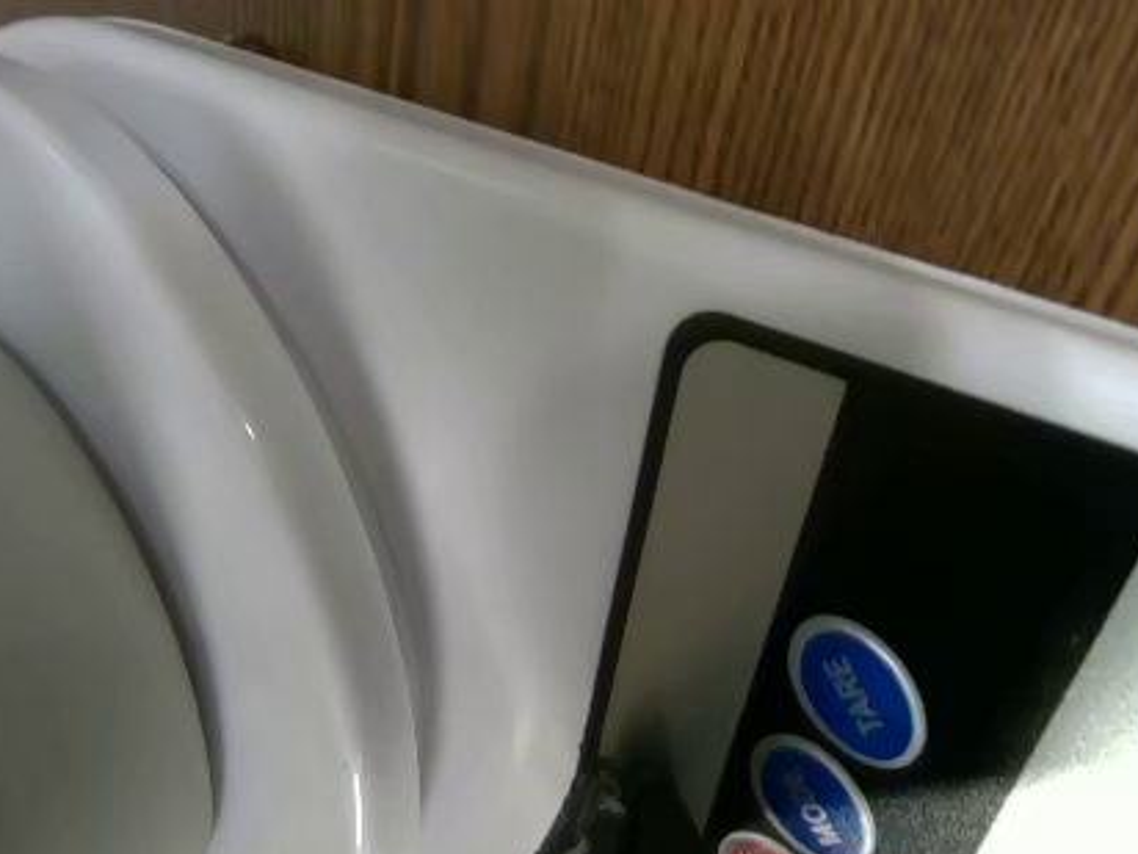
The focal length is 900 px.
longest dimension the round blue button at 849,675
~1.5 cm
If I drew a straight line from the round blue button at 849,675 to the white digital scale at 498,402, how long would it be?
~4.2 cm
